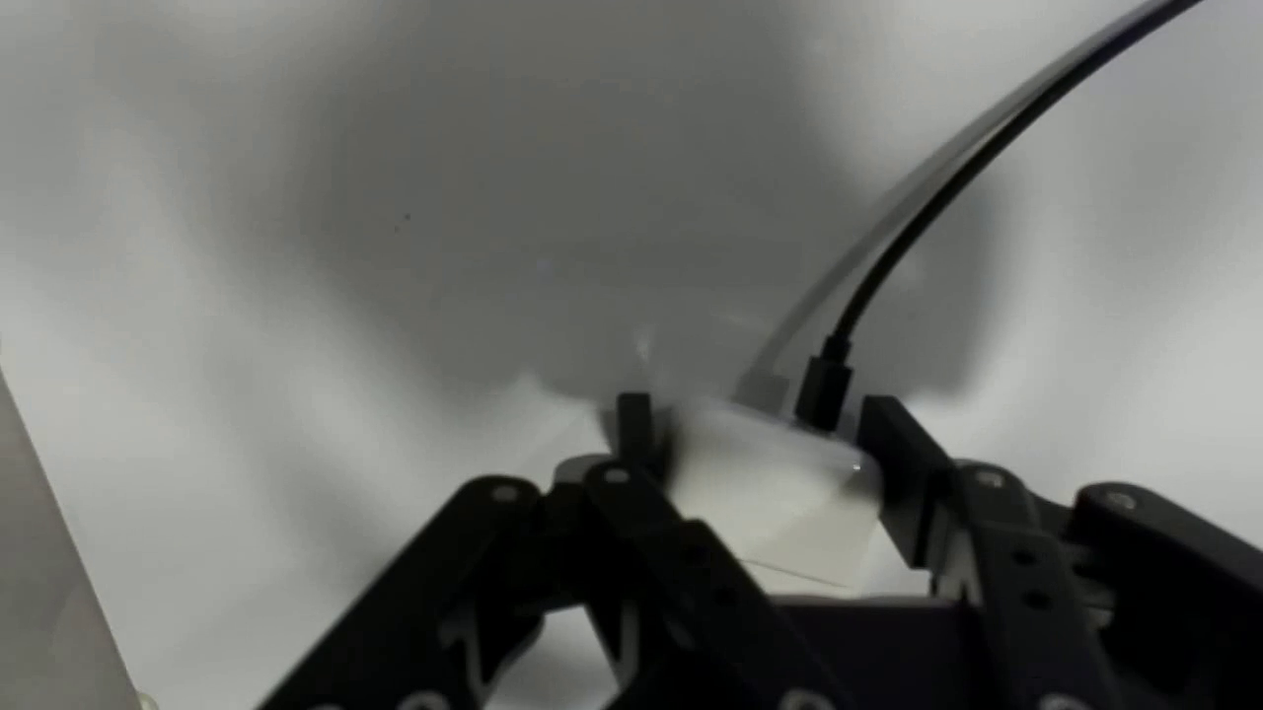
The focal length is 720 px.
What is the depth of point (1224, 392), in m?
0.174
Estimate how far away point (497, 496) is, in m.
0.115
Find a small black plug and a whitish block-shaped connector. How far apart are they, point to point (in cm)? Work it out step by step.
Small black plug: pixel (824, 393), depth ~ 16.0 cm
Whitish block-shaped connector: pixel (775, 493), depth ~ 14.9 cm
Gap in the image plane ~ 2.4 cm
Depth gap = 16.0 - 14.9 = 1.1 cm
Straight-line distance = sqrt(gap in the image plane**2 + depth gap**2) = sqrt(2.4**2 + 1.1**2) = 2.6 cm
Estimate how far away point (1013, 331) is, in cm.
17.2
